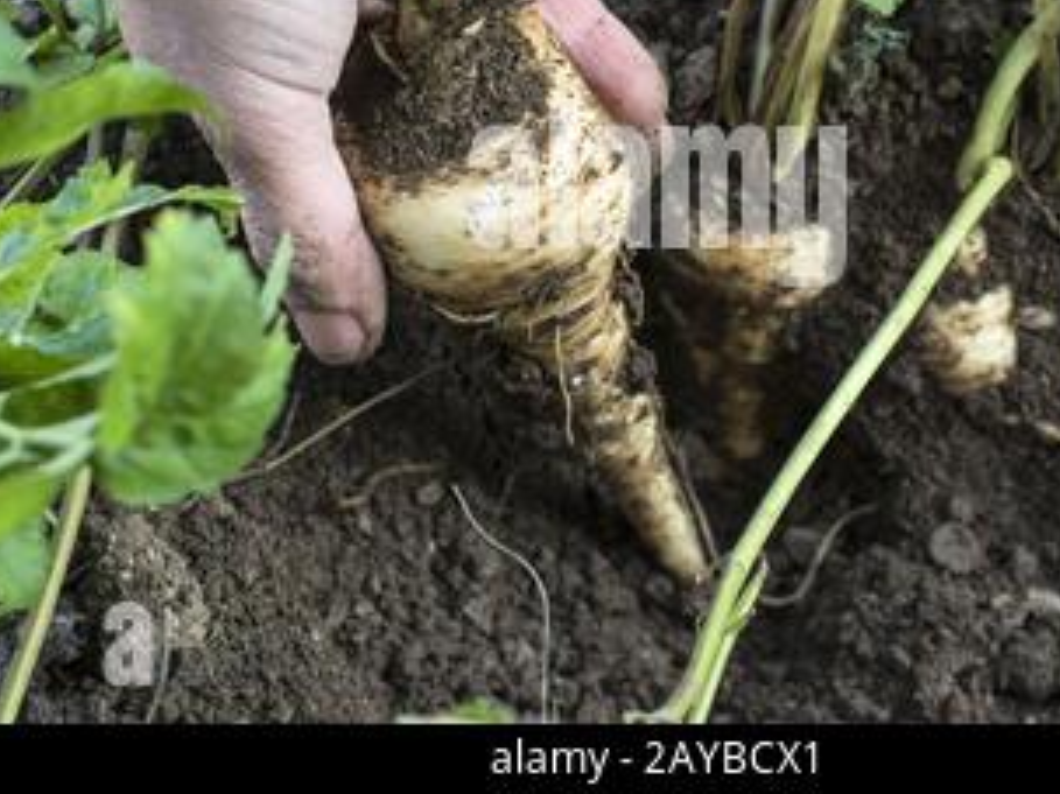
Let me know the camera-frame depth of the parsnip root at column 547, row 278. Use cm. Close to 74.5 cm.
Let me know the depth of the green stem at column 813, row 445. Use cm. Close to 72.7 cm.
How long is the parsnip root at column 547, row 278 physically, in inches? Around 5.5 in long.
